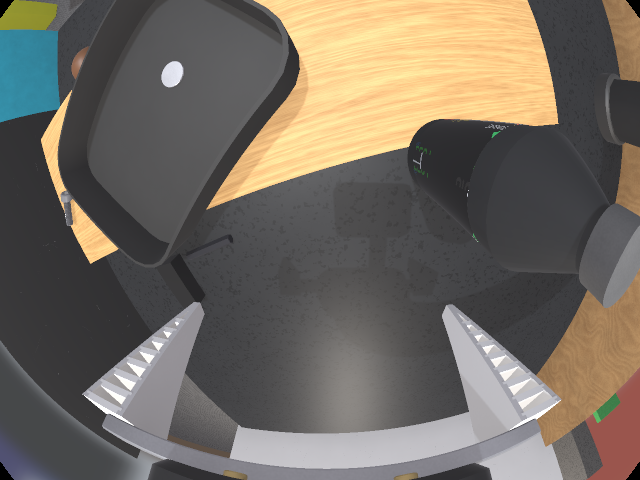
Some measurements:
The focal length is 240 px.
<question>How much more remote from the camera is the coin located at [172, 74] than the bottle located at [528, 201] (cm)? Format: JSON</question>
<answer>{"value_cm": 8.3}</answer>
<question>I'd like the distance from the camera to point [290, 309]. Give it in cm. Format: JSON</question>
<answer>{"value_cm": 25.2}</answer>
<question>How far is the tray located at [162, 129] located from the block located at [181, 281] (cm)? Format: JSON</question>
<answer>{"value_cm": 15.1}</answer>
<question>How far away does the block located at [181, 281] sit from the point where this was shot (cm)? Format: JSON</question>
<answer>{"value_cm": 22.1}</answer>
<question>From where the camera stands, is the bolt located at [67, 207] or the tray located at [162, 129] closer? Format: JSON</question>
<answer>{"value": "tray"}</answer>
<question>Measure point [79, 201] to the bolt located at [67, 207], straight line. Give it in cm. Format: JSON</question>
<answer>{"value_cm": 10.3}</answer>
